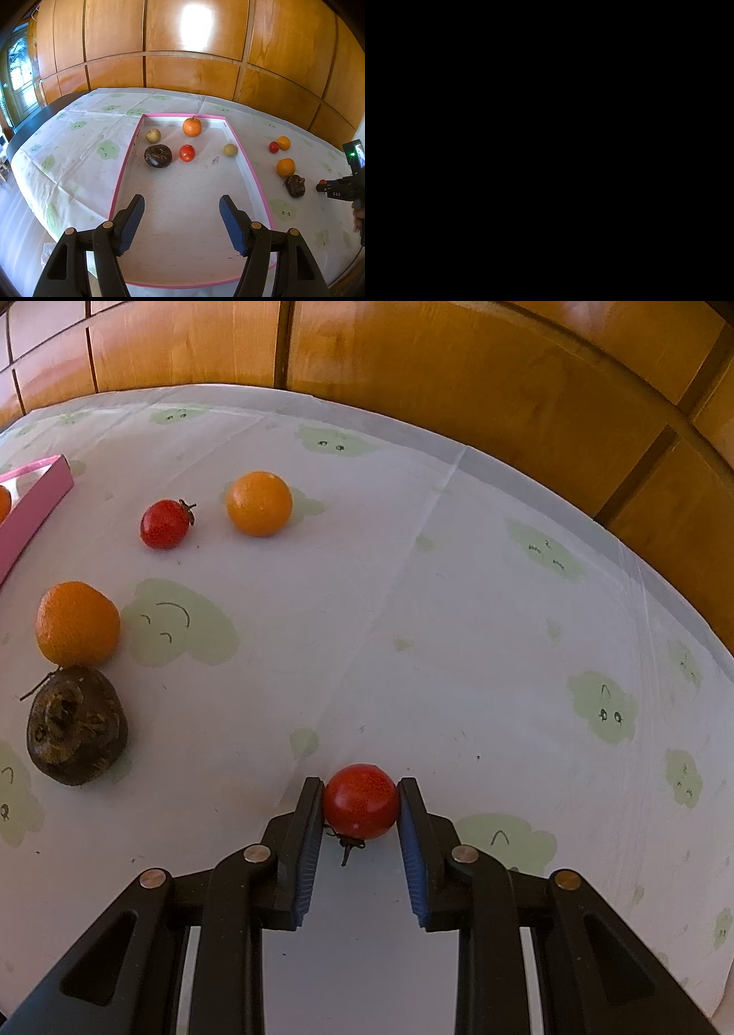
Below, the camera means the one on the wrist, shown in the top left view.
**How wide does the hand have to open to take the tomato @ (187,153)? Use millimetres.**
26

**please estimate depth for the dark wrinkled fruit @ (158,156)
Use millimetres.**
200

